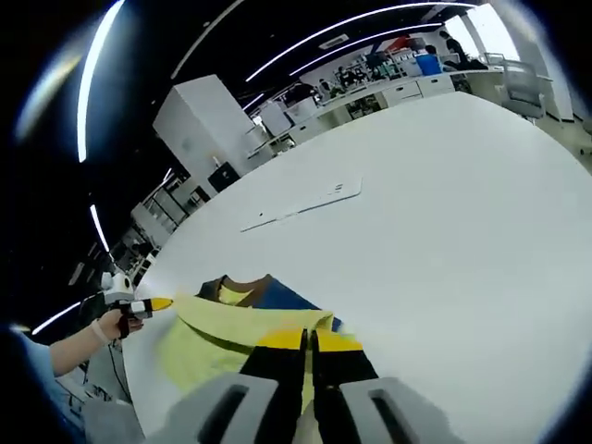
Q: What's the depth of the garment seen at 231,333 in this frame? In cm, please. Leave out the unit.
A: 17.7
Q: closer one? the spot at 245,120 / the spot at 367,111
A: spot at 245,120
Q: Quick one: depth of the spot at 380,92? In cm, please. Leave out the unit.
A: 142.2
Q: Give me the direct distance from the garment seen at 231,333 to the spot at 401,217. In cm, please. Leave out the unit.
A: 22.6
Q: depth check: the spot at 289,134 beyond the spot at 401,217?
A: Yes.
Q: Between the spot at 388,144 and the spot at 245,120, what's the distance? In cm, please. Leave out the unit.
A: 296.8
Q: Which is the more distant of the spot at 388,144 and the spot at 252,178?
A: spot at 252,178
